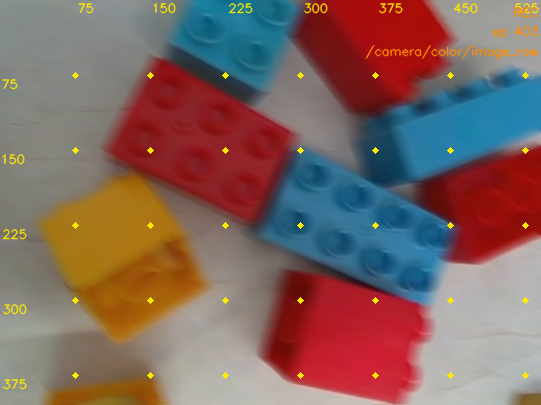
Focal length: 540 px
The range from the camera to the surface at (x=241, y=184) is 0.17 m.
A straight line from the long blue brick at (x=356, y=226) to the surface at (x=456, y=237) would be 0.04 m long.
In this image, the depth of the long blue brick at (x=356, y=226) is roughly 0.17 m.
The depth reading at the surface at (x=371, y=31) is 0.17 m.
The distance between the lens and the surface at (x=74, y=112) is 0.17 m.
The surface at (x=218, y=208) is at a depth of 0.17 m.
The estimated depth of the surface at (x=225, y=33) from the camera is 0.17 m.
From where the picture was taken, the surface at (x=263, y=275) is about 0.18 m away.
